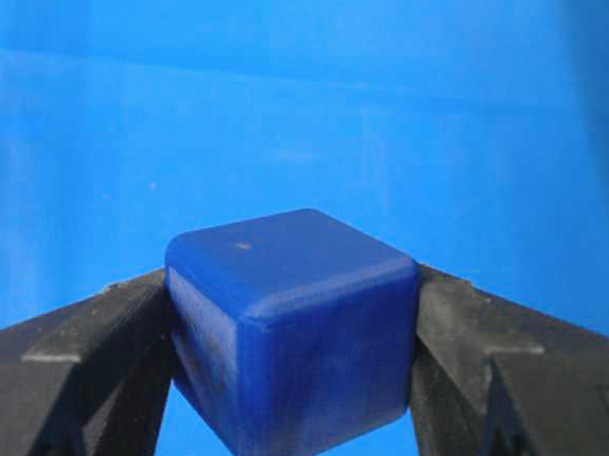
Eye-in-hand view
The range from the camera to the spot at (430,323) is 0.110 m.
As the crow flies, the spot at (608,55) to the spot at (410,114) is 0.182 m.
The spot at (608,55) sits 0.554 m from the camera.
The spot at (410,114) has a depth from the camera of 0.504 m.
